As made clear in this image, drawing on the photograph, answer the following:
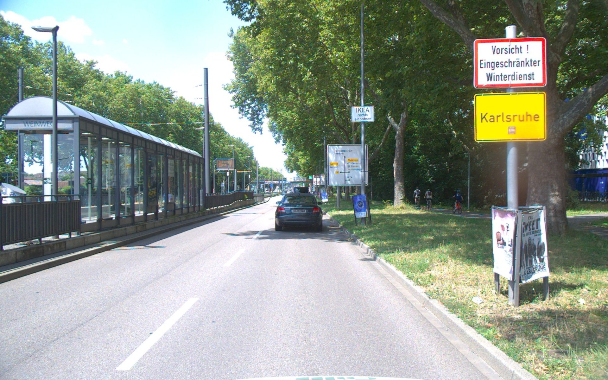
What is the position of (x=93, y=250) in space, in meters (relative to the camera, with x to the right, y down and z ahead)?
(-5.23, 1.47, 12.43)

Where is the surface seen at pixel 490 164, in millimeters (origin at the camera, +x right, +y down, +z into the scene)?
(14430, -1733, 40690)

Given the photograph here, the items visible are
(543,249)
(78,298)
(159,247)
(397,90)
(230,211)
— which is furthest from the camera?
(230,211)

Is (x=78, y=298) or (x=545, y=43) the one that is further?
(x=78, y=298)

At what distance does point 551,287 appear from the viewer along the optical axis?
268 inches

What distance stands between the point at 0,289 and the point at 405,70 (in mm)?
15523

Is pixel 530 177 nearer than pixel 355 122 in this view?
Yes

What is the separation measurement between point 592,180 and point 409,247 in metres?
50.3

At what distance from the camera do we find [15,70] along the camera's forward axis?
46302 mm

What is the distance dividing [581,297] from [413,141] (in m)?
55.2

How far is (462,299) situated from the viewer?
6.92 meters

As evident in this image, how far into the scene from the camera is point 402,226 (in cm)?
1895

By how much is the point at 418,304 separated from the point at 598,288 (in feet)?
8.89

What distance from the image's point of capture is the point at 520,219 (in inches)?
611

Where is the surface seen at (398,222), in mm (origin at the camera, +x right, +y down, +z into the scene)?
(3895, 1460, 22229)

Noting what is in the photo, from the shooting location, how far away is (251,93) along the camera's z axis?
4847cm

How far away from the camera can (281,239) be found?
1732 centimetres

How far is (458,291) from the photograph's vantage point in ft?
24.0

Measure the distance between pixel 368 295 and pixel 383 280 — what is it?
1.46 metres

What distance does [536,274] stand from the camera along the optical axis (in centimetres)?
878

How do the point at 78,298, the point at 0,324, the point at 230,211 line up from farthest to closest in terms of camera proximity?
the point at 230,211 → the point at 78,298 → the point at 0,324

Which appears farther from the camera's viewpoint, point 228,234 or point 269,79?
point 269,79

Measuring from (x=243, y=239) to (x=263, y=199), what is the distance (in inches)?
2320
